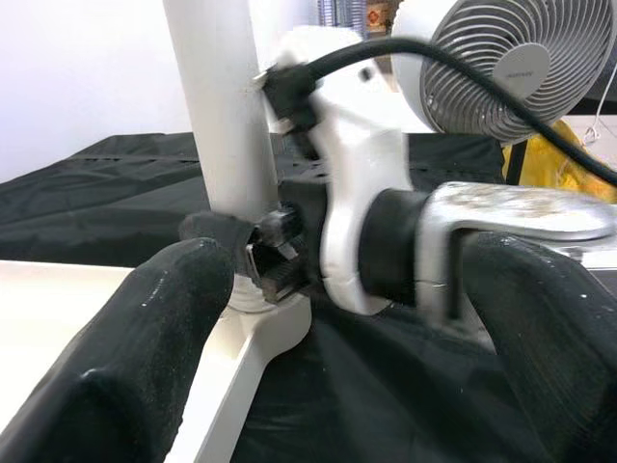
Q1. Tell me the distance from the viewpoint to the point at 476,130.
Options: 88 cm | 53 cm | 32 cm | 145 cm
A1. 53 cm

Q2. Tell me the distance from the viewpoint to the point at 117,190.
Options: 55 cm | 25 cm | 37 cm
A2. 37 cm

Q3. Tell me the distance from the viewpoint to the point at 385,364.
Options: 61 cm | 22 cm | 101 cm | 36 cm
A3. 22 cm

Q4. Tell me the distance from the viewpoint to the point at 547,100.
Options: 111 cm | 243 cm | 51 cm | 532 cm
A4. 51 cm

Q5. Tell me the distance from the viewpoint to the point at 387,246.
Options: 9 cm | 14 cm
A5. 14 cm

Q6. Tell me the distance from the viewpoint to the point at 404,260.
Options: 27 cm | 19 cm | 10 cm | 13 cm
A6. 13 cm

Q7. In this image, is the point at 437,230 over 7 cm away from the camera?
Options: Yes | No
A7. Yes

